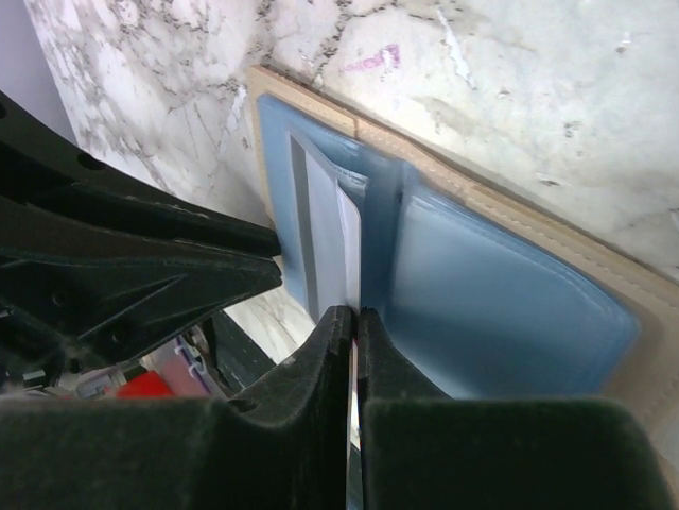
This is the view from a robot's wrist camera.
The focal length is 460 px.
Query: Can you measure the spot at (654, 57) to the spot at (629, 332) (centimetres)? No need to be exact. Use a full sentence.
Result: Taking depth into account, the spot at (654, 57) and the spot at (629, 332) are 5 cm apart.
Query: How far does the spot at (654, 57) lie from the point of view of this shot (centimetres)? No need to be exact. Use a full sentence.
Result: The spot at (654, 57) has a depth from the camera of 7 cm.
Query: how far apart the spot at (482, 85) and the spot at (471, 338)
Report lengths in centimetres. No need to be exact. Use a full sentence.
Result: The estimated distance from the spot at (471, 338) to the spot at (482, 85) is 7 cm.
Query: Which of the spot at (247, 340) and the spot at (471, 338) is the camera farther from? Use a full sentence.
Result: Of the spot at (247, 340) and the spot at (471, 338), the camera is farther from the spot at (247, 340).
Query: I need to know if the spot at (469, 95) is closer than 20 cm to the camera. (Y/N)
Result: Y
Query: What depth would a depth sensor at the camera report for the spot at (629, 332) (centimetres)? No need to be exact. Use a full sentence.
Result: Seen from the camera, the spot at (629, 332) lies at a depth of 9 cm.
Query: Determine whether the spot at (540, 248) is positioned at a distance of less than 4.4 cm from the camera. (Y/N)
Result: N
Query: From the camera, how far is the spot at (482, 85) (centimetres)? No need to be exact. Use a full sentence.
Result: From where the picture was taken, the spot at (482, 85) is about 10 cm away.
